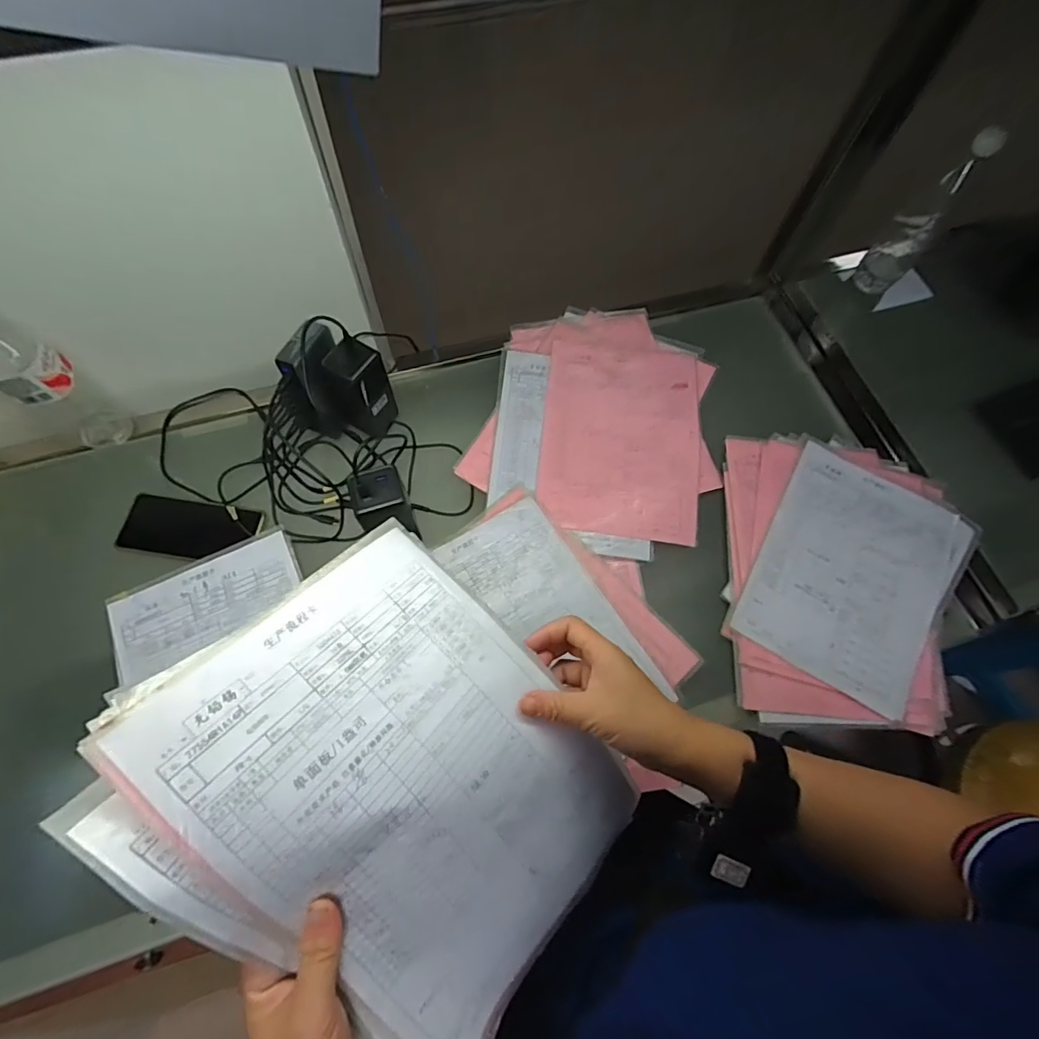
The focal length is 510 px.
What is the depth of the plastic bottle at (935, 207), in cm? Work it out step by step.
Opposite edges: (998, 126), (863, 294)
True size: about 30.6 cm
Apparent size = sqrt((998 - 863)^2 + (294 - 126)^2) = 216 px
Distance = focal length * true size / apparent size = 510 * 30.6 / 216 = 72.2 cm
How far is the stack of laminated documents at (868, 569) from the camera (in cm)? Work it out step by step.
Opposite edges: (825, 446), (773, 722)
True size: about 35.2 cm
Apparent size = sqrt((825 - 773)^2 + (722 - 446)^2) = 281 px
Distance = focal length * true size / apparent size = 510 * 35.2 / 281 = 63.9 cm
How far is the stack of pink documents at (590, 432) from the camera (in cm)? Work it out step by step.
Opposite edges: (456, 467), (716, 469)
True size: about 36.6 cm
Apparent size = sqrt((716 - 456)^2 + (469 - 467)^2) = 260 px
Distance = focal length * true size / apparent size = 510 * 36.6 / 260 = 71.8 cm
